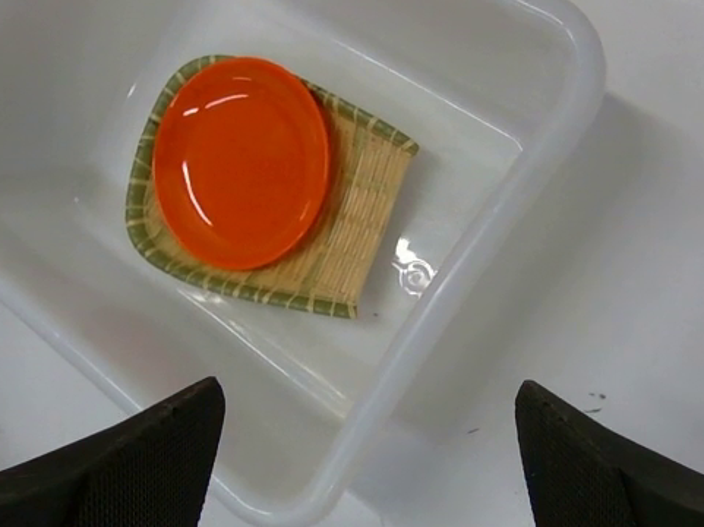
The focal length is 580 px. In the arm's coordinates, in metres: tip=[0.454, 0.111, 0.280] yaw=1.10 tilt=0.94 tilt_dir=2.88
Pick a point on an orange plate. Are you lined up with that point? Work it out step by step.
Orange plate: at (242, 138)
Where the gripper would land, going straight down: (484, 359)
Gap right in the image ≈ -0.169 m
Gap up in the image ≈ 0.158 m
Image right, in the arm's axes = (cos(yaw), sin(yaw)) = (cos(1.10), sin(1.10)) = (0.454, 0.891)
Image up, in the arm's axes = (-sin(yaw), cos(yaw)) = (-0.891, 0.454)
Move = gap right × image right + gap up × image up = -0.169 × (0.454, 0.891) + 0.158 × (-0.891, 0.454) = (-0.218, -0.079) m
New position = tip + move = (0.454, 0.111) + (-0.218, -0.079) = (0.236, 0.032) m
Length of the move = √((-0.218)² + (-0.079)²) = 0.232 m
Lined up (within 0.02 m)? 0.232 ≥ 0.02, so no
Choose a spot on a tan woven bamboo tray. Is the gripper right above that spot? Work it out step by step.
Tan woven bamboo tray: at (321, 277)
Where the gripper would land, going straight down: (484, 359)
Gap right in the image ≈ -0.108 m
Gap up in the image ≈ 0.056 m
Image right, in the arm's axes = (cos(yaw), sin(yaw)) = (cos(1.10), sin(1.10)) = (0.454, 0.891)
Image up, in the arm's axes = (-sin(yaw), cos(yaw)) = (-0.891, 0.454)
Move = gap right × image right + gap up × image up = -0.108 × (0.454, 0.891) + 0.056 × (-0.891, 0.454) = (-0.099, -0.071) m
New position = tip + move = (0.454, 0.111) + (-0.099, -0.071) = (0.355, 0.040) m
Length of the move = √((-0.099)² + (-0.071)²) = 0.122 m
Lined up (within 0.02 m)? 0.122 ≥ 0.02, so no
